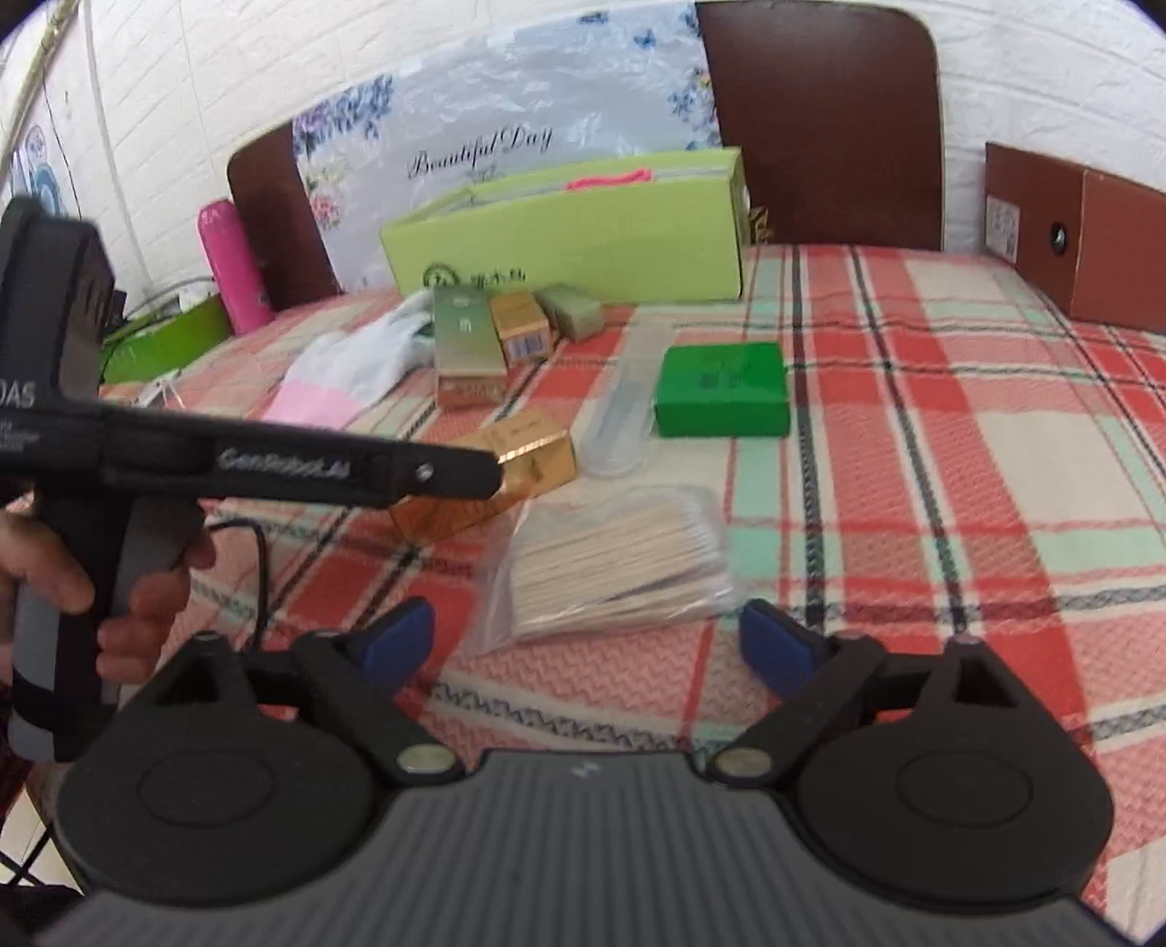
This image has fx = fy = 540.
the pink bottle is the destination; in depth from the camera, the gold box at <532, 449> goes farther
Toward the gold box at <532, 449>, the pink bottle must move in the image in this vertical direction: down.
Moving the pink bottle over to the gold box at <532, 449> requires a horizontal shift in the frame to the right.
